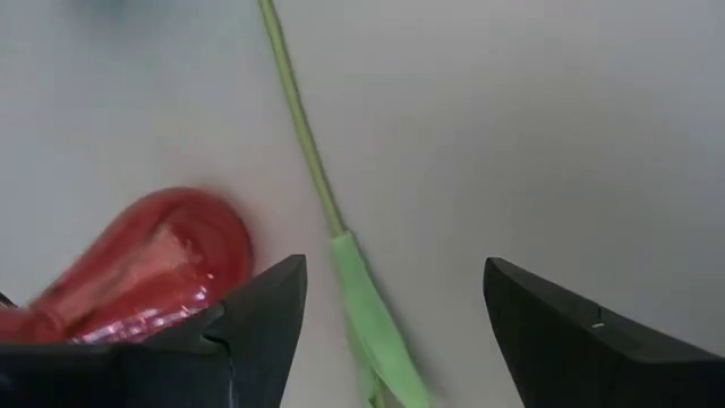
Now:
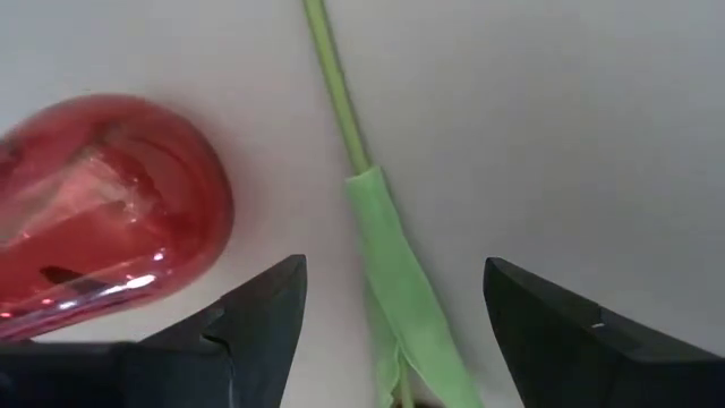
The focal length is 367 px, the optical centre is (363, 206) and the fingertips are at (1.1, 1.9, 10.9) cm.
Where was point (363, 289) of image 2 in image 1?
[344, 323]
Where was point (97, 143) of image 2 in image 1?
[165, 222]
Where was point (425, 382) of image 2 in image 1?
[393, 394]
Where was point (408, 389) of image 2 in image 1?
[382, 401]
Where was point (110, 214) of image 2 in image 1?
[171, 268]
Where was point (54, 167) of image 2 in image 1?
[138, 239]
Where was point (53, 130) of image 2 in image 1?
[138, 216]
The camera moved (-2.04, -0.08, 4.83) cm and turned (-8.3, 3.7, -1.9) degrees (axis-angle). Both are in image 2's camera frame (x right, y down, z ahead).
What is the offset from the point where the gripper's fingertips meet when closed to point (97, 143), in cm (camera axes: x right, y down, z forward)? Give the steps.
In image 1: (165, 222)
Lens distortion: small
With the camera's turn undone = (165, 222) rotated by (8.3, -3.7, 1.9) degrees = (132, 161)
Shift in x = 132 - 97 = 35 px
Pixels from centre = 132 - 363 = -231 px
Depth = (focal length * move right - pixels from centre * move ahead) / shift = (367 * (-2.04) - (-231) * 4.83) / 35 = (-748.68 - (-1115.73)) / 35 = 367.05 / 35 = 10.5 cm
Right of the camera = (x - centre x) * depth / focal length = (97 - 363) * 10.5 / 367 = -7.6 cm
Down from the camera = (y - centre y) * depth / focal length = (143 - 206) * 10.5 / 367 = -1.8 cm
Offset = (right, down, depth) - fingertips = (-7.6, -1.8, 10.5) - (1.1, 1.9, 10.9) = (-8.7, -3.7, -0.4) cm
Would closing now pinch that exact spot? no
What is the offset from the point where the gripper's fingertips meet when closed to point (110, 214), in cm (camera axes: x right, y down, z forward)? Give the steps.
In image 1: (171, 268)
Lens distortion: small
With the camera's turn undone = (171, 268) rotated by (8.3, -3.7, 1.9) degrees = (141, 209)
Shift in x = 141 - 110 = 31 px
Pixels from centre = 141 - 363 = -222 px
Depth = (focal length * move right - pixels from centre * move ahead) / shift = (367 * (-2.04) - (-222) * 4.83) / 31 = (-748.68 - (-1072.26)) / 31 = 323.58 / 31 = 10.4 cm
Right of the camera = (x - centre x) * depth / focal length = (110 - 363) * 10.4 / 367 = -7.2 cm
Down from the camera = (y - centre y) * depth / focal length = (214 - 206) * 10.4 / 367 = 0.2 cm
Offset = (right, down, depth) - fingertips = (-7.2, 0.2, 10.4) - (1.1, 1.9, 10.9) = (-8.3, -1.7, -0.5) cm
Would closing now pinch that exact spot? no
